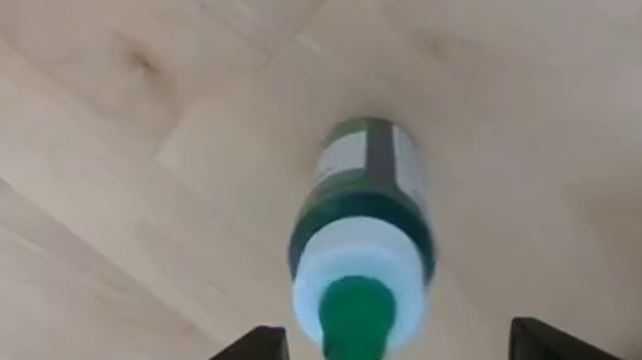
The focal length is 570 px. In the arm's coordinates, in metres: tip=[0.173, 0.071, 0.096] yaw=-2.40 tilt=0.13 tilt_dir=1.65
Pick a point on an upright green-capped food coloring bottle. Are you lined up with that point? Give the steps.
Upright green-capped food coloring bottle: at (361, 244)
Spot straight below the gripper: (399, 282)
Gap right in the picture ≈ -0.010 m
Gap up in the picture ≈ 0.007 m
Picture right, in the arm's axes = (cos(yaw), sin(yaw)) = (cos(-2.40), sin(-2.40)) = (-0.737, -0.675)
Picture up, in the arm's axes = (-sin(yaw), cos(yaw)) = (0.675, -0.737)
Move = gap right × picture right + gap up × picture up = -0.010 × (-0.737, -0.675) + 0.007 × (0.675, -0.737) = (0.012, 0.002) m
Goal = tip + move = (0.173, 0.071) + (0.012, 0.002) = (0.185, 0.073) m
Distance to move = √(0.012² + 0.002²) = 0.012 m
Lined up (within 0.02 m)? 0.012 < 0.02, so yes
